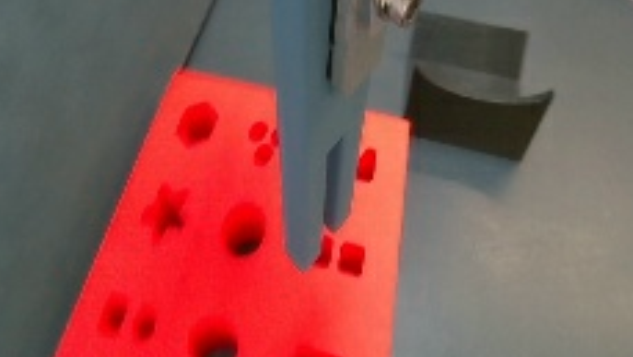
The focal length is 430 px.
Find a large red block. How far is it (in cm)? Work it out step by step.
Location: (192, 327)
Opposite edges: (103, 244), (391, 311)
Apparent span = sqrt((391 - 103)^2 + (311 - 244)^2) = 296 px
Actual span ≈ 22.5 cm
Distance from the camera = focal length * actual span / apparent span = 430 * 22.5 / 296 = 32.7 cm
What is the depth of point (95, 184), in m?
0.392
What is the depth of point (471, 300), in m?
0.362
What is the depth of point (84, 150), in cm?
38.8
